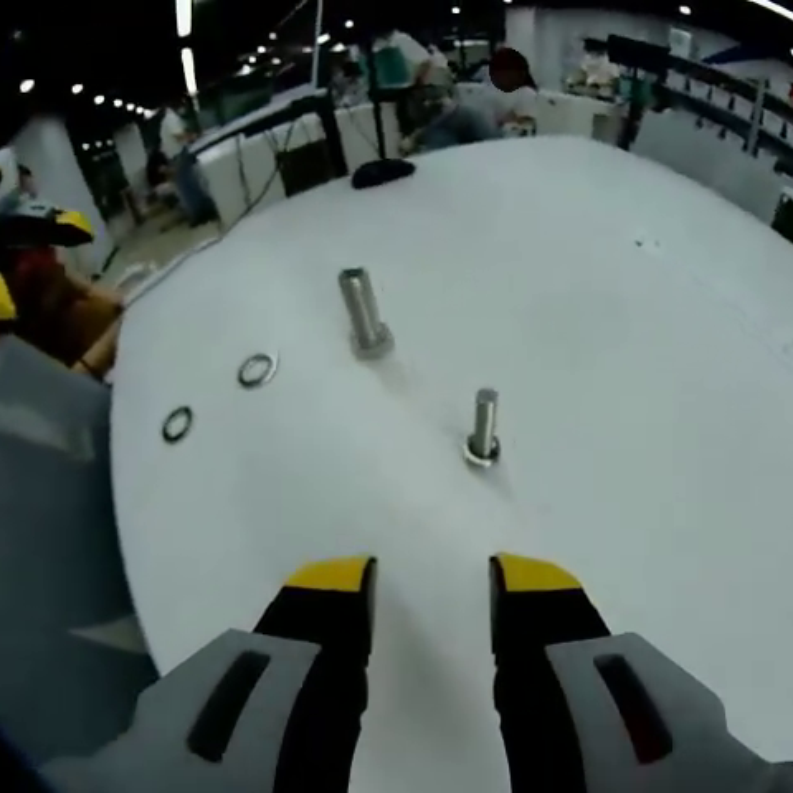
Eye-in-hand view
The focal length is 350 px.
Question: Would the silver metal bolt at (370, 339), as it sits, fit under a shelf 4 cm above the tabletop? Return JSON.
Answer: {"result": false}

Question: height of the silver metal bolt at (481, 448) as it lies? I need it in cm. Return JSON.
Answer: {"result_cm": 5.7}

